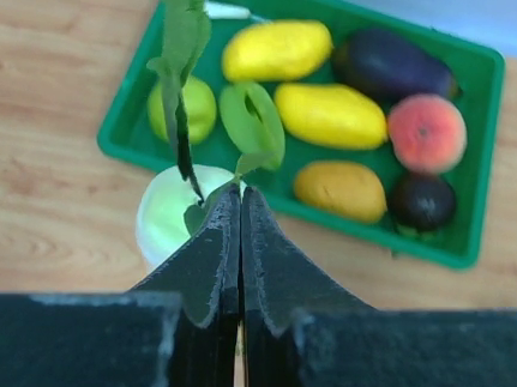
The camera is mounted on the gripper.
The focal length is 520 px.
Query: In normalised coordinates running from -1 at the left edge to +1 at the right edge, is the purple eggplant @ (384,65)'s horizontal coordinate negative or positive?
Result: positive
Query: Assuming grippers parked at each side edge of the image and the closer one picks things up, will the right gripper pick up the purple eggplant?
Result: yes
